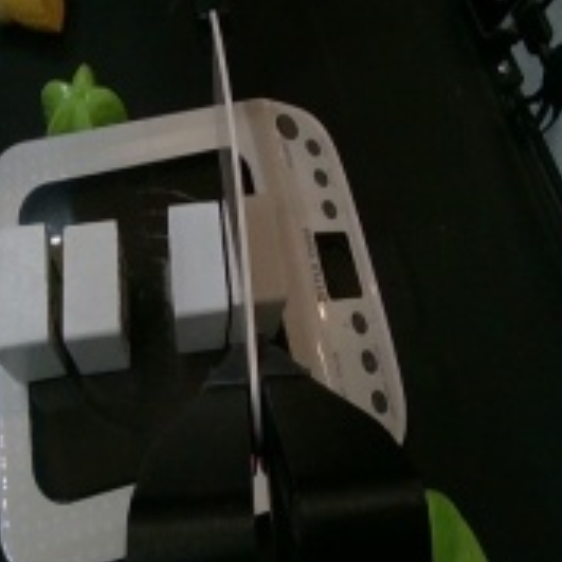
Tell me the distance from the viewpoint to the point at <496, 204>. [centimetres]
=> Approximately 29.8 centimetres
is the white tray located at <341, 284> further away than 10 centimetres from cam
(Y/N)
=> Y
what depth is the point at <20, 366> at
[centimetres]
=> Approximately 18.3 centimetres
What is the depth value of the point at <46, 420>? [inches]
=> Approximately 7.7 inches
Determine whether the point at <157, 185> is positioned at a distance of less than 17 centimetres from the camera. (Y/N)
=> N
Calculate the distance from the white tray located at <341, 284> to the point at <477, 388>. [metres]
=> Approximately 0.084 metres
